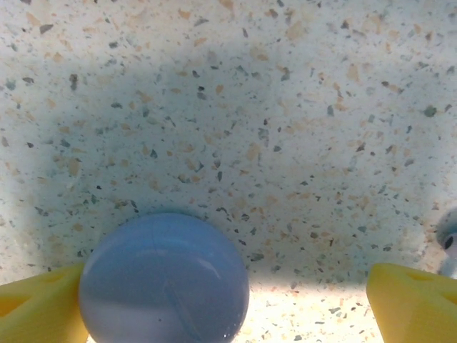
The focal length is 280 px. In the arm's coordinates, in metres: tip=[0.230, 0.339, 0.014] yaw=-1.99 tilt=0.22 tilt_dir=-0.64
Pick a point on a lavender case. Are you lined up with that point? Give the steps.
Lavender case: at (164, 279)
Where the gripper would land: (233, 278)
Offset right in the picture ≈ -0.020 m
Offset up in the picture ≈ 0.009 m
Picture right, in the arm's axes = (cos(yaw), sin(yaw)) = (cos(-1.99), sin(-1.99)) = (-0.407, -0.913)
Picture up, in the arm's axes = (-sin(yaw), cos(yaw)) = (0.913, -0.407)
Move = offset right × picture right + offset up × picture up = -0.020 × (-0.407, -0.913) + 0.009 × (0.913, -0.407) = (0.016, 0.015) m
New position = tip + move = (0.230, 0.339) + (0.016, 0.015) = (0.246, 0.354) m
Length of the move = √(0.016² + 0.015²) = 0.022 m
Lined up (within 0.02 m)? 0.022 ≥ 0.02, so no
